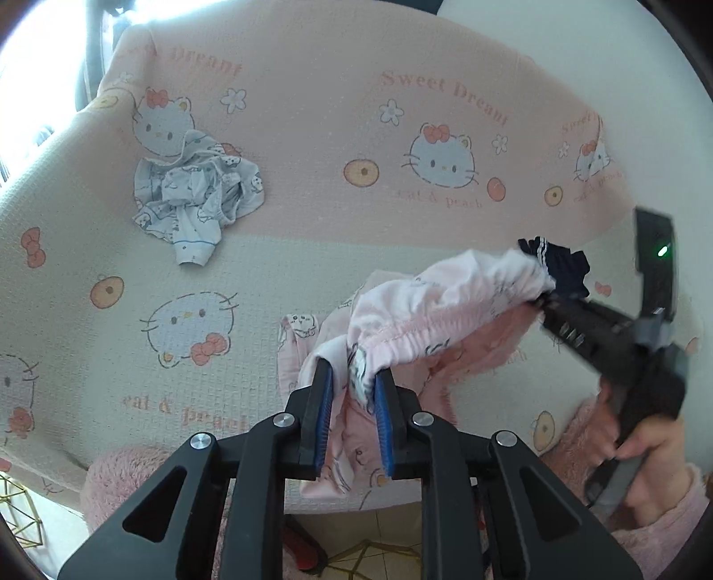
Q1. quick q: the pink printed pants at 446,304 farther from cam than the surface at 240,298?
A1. No

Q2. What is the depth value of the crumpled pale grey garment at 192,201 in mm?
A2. About 383 mm

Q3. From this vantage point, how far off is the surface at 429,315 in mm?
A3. About 118 mm

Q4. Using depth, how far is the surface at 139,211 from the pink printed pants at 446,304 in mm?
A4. About 497 mm

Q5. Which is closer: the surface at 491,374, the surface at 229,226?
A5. The surface at 491,374

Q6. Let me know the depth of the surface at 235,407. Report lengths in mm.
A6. About 263 mm

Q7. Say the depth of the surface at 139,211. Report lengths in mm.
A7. About 354 mm

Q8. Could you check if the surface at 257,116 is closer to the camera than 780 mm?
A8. Yes

